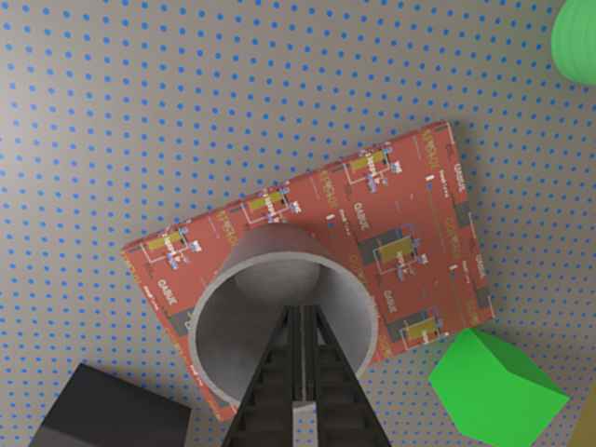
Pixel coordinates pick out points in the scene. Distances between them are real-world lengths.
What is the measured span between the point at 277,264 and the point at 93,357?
0.482 feet

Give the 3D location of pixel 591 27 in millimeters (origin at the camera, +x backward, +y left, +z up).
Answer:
(-201, -149, 99)

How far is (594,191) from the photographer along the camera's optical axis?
10.64 inches

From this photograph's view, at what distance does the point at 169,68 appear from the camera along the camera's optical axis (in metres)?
0.219

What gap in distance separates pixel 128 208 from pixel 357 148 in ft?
0.476

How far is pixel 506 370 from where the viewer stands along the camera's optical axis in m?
0.248

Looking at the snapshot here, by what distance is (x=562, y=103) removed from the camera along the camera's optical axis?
0.815ft

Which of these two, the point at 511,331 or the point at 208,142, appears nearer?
the point at 208,142

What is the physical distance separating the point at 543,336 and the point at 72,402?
1.098 ft

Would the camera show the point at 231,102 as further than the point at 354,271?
No

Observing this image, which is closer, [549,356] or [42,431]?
[42,431]

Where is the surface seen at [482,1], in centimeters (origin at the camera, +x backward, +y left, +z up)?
(-22.5, -10.5, 12.6)

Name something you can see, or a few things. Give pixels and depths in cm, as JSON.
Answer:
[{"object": "block", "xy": [495, 390], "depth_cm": 24.9}, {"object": "cup", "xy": [262, 300], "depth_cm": 25.1}, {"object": "book", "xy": [364, 223], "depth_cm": 24.5}]

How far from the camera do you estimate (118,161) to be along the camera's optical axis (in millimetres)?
233

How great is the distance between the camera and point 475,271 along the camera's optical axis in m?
0.264

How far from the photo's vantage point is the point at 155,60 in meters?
0.217

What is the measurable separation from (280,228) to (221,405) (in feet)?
0.481

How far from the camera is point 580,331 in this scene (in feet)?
1.010
